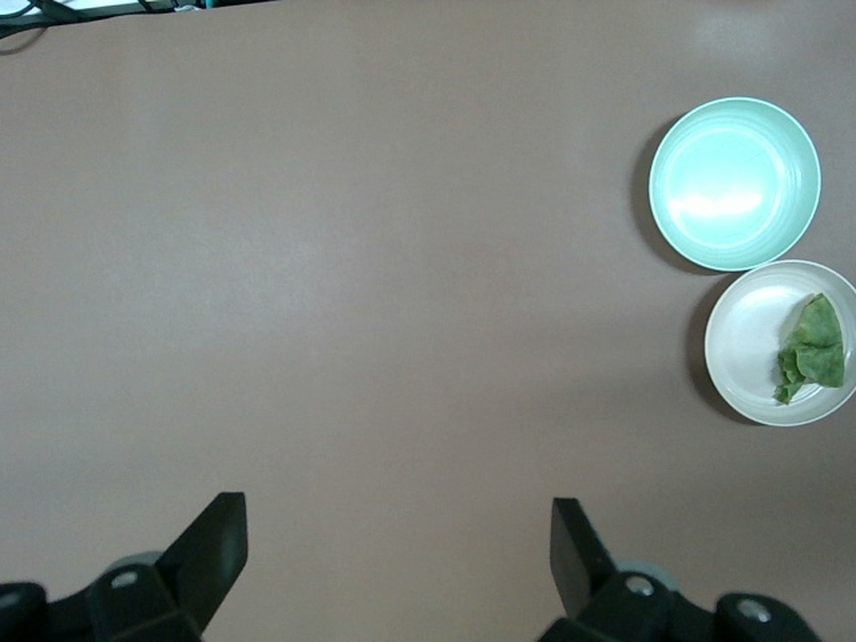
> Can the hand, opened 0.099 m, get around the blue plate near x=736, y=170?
No.
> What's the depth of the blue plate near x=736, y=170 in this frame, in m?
Roughly 0.614 m.
